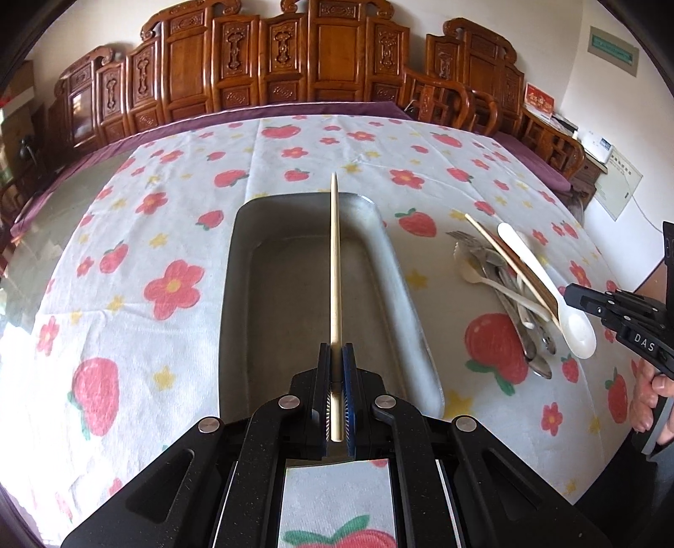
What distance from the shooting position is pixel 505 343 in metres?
0.209

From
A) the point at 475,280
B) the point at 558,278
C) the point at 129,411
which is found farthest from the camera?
the point at 558,278

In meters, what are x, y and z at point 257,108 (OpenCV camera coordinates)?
(-0.345, -0.776, 0.893)

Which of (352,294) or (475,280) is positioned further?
(475,280)

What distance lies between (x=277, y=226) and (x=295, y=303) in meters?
0.078

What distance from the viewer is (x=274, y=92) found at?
36.07 inches

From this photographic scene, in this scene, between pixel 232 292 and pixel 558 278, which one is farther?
pixel 558 278

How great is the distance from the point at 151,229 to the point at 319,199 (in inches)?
8.88

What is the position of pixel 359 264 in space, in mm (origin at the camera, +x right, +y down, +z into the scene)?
(22, -22, 249)

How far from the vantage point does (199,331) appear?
197mm

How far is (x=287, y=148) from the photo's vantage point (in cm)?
39.8

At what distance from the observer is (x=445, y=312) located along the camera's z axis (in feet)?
0.742

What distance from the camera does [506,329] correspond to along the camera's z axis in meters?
0.218

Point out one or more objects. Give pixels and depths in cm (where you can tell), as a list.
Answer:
- wooden chopstick [335,261]
- white cloth [169,236]: 26.0 cm
- grey metal tray [379,270]: 22.6 cm

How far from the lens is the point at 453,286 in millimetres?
244

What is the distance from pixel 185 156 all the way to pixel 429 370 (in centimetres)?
51.3

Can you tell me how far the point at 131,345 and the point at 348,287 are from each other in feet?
0.700

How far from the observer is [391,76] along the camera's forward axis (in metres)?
0.922
